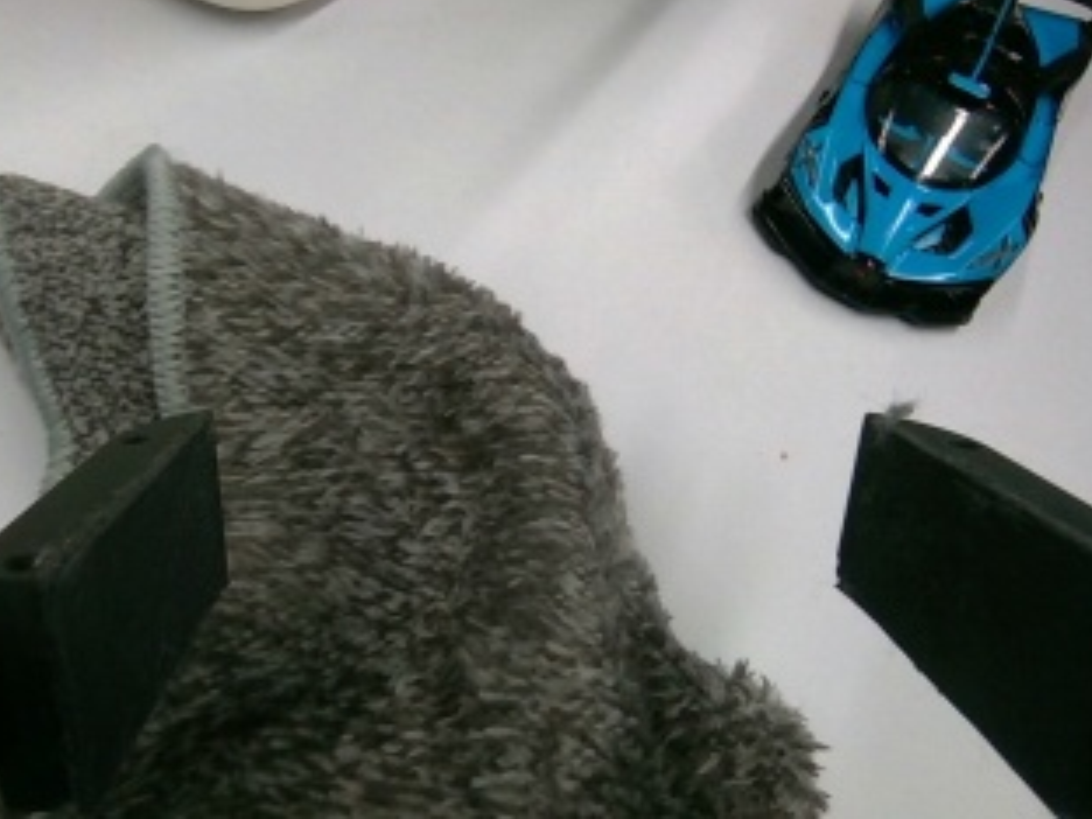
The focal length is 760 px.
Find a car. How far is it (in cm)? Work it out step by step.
Location: (894, 211)
Edge pixels: (849, 71), (1037, 186)
Apparent span = sqrt((1037 - 849)^2 + (186 - 71)^2) = 220 px
Actual span ≈ 6.2 cm
Depth = focal length * actual span / apparent span = 760 * 6.2 / 220 = 21.4 cm
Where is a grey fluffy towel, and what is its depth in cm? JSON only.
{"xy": [442, 670], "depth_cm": 12.1}
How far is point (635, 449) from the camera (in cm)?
18.3
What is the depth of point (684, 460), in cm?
18.3
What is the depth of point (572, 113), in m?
0.240
